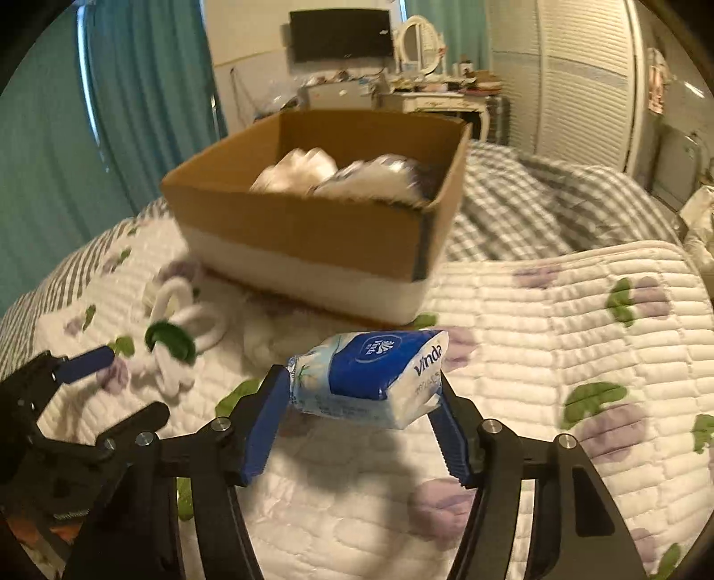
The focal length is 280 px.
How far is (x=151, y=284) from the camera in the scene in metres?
0.20

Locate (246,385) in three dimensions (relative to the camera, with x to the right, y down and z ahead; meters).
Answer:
(-0.075, 0.059, 0.172)

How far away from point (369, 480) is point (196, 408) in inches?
4.88

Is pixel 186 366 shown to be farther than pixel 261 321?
No

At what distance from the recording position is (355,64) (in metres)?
1.42

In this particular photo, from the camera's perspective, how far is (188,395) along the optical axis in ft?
0.53

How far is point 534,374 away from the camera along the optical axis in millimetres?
153

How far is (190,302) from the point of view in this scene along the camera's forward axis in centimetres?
18.7

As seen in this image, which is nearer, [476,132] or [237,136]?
[237,136]

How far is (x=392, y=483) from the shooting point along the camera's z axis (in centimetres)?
12.1

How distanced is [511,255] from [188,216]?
0.28 m

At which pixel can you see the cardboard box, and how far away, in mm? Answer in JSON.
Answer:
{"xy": [312, 232], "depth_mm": 142}

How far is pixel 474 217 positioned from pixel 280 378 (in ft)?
0.86

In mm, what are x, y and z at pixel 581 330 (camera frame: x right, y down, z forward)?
(169, 23, 154)

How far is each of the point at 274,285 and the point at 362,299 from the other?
0.07m

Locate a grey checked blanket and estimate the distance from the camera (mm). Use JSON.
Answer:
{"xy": [535, 214], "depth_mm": 244}

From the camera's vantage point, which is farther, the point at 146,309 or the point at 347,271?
the point at 146,309

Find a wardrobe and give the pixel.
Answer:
(580, 80)

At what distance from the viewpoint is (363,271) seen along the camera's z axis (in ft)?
0.50

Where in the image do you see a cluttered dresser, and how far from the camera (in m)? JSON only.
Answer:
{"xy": [428, 93], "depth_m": 1.389}

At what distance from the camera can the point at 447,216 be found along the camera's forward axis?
15.7 centimetres
